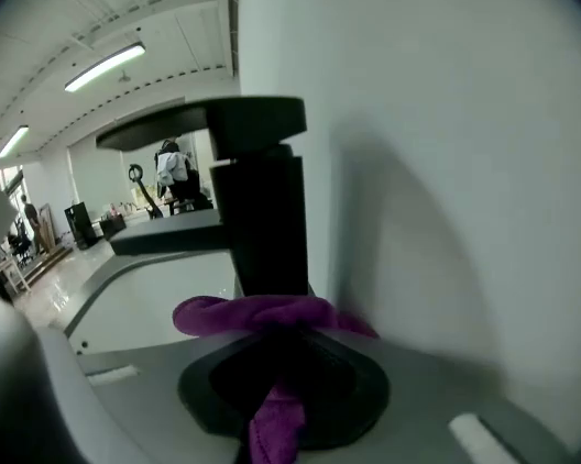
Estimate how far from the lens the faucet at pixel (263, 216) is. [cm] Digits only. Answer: 9.2
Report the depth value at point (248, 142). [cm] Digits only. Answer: 7.2
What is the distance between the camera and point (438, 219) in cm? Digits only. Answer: 4.5
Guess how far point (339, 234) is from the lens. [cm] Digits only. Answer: 11.7
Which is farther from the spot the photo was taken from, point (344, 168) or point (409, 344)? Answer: point (344, 168)
